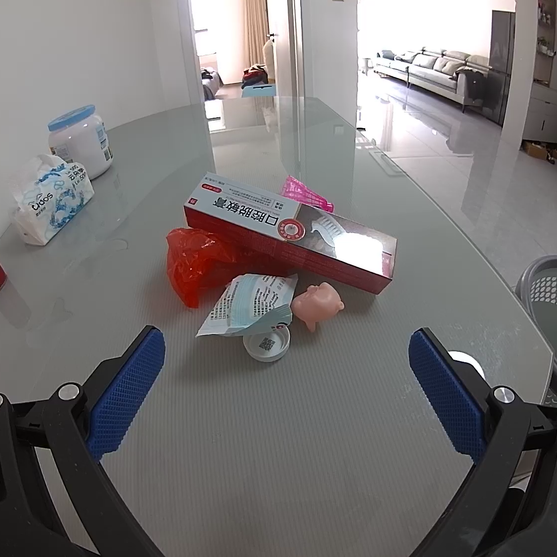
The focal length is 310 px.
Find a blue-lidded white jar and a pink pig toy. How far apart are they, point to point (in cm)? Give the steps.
Blue-lidded white jar: pixel (79, 140), depth ≈ 50.6 cm
Pink pig toy: pixel (317, 306), depth ≈ 24.9 cm
Offset in the image plane ≈ 53.7 cm
Depth offset = 50.6 - 24.9 = 25.7 cm
Straight-line distance = √(offset in the image plane² + depth offset²) = √(53.7² + 25.7²) = 59.5 cm
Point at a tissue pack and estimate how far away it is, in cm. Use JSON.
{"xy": [51, 199], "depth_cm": 39.4}
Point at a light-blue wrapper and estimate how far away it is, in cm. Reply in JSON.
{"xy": [250, 306], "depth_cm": 22.5}
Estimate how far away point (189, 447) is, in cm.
18.4
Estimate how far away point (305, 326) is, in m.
0.27
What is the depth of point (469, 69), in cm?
326.2
